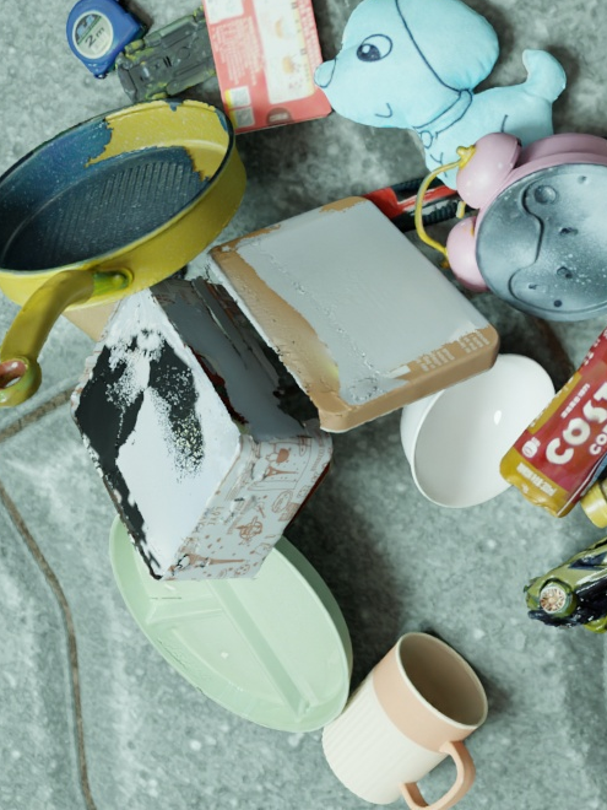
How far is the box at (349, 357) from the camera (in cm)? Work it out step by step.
Endpoints: (119, 517), (422, 254)
True span ≈ 26.3 cm
Span in the image = √((422 - 119)² + (517 - 254)²) = 401 px
Focal length ≈ 1130 px
Distance from the camera = focal length · true span / span in the image = 1130 · 26.3 / 401 = 74.1 cm
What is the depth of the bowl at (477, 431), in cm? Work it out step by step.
Endpoints: (411, 473), (555, 395)
True span ≈ 11.5 cm
Span in the image = √((555 - 411)² + (473 - 395)²) = 164 px
Distance from the camera = focal length · true span / span in the image = 1130 · 11.5 / 164 = 79.2 cm
